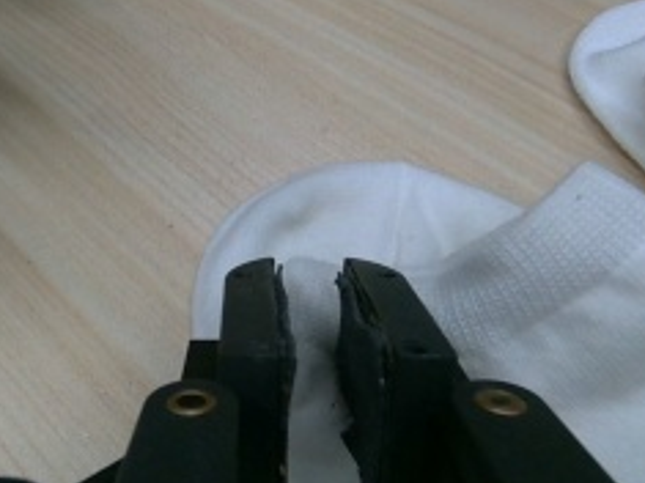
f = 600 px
What depth does the camera see point [341, 377] at?
8.7 cm
What's the distance from my viewpoint to point [26, 100]?
14.7 cm
What's the range from the camera to point [352, 434]?
8.3 cm
Point [467, 193] is less than 7 cm from camera, true?
No
How far apart are point [341, 377] and point [48, 146] in real space, point to point?
9.7 cm
Give the depth of point [135, 102] relative to the camera.
14.8 cm
How far into the scene is point [42, 61], counting from the camera?
15.4 cm
Distance from point [467, 193] to point [135, 102]?
8.4 cm
